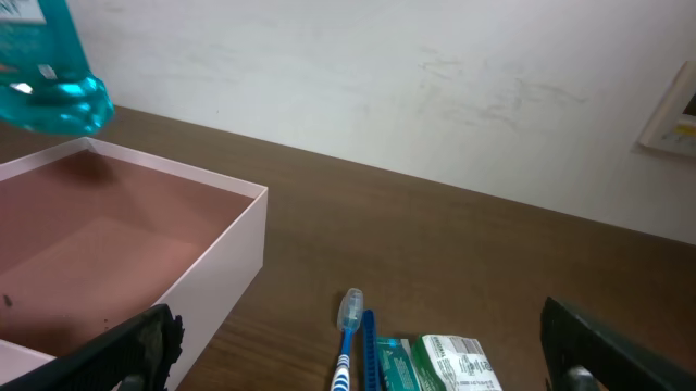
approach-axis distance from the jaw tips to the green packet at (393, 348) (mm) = 142
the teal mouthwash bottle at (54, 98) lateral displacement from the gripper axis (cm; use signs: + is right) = -17.9
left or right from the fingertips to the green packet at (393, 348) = right
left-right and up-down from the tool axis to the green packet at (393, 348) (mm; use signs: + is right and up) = [39, -167]
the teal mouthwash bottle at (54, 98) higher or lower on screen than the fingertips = higher
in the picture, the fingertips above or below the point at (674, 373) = above
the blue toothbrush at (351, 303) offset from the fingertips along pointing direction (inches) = 6.8
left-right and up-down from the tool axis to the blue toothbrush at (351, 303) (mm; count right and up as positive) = [5, -147]
